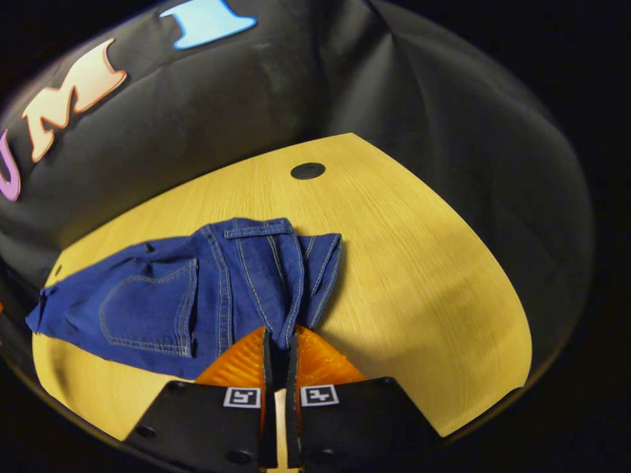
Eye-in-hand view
* **3D dist the spot at pixel (372, 306) to the spot at pixel (234, 146):** 43.0cm.
* **lens-to-spot at pixel (170, 327) distance:** 13.6cm.
* **jeans pixel:** (168, 299)
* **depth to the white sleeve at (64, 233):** Not found.
